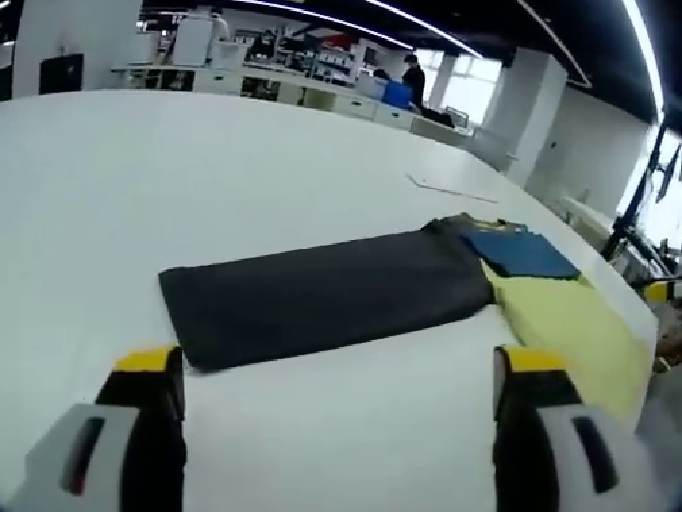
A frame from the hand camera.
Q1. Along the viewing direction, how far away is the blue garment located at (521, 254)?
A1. 39.7 cm.

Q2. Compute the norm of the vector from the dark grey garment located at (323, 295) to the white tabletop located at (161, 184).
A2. 23.8 cm.

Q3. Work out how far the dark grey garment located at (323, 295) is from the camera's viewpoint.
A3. 22.8 cm.

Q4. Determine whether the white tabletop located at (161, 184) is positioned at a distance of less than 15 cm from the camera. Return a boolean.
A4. False

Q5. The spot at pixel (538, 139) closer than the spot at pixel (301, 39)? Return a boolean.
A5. True

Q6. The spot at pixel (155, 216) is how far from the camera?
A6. 23.8 cm.

